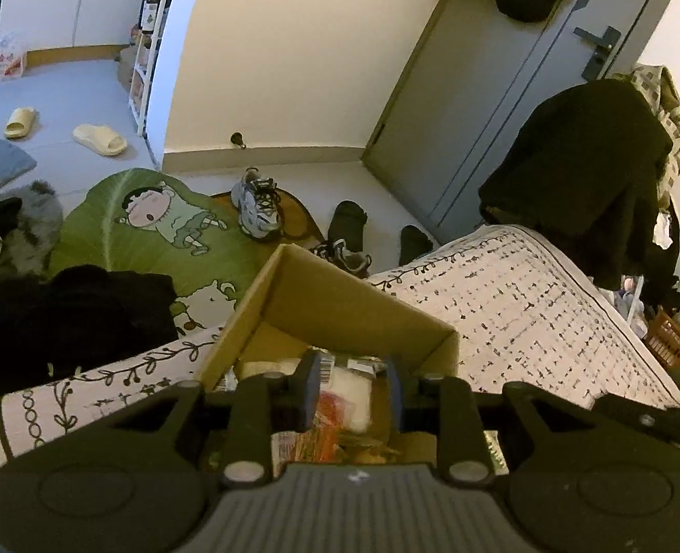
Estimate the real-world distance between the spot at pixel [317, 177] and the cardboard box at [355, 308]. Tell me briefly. Approximately 4.0 feet.
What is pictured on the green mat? It shows a cartoon child with dark hair in green clothes and a white cartoon animal.
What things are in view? An open cardboard box with packages inside, a patterned cloth, a green leaf-shaped mat, shoes, slippers, dark clothing and a grey door are in view, with a black gripper in front.
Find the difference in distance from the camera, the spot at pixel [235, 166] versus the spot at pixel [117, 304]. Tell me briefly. I'd say 2.0 feet.
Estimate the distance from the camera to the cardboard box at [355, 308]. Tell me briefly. I'd estimate 1.0 feet.
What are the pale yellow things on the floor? They are a pair of slippers.
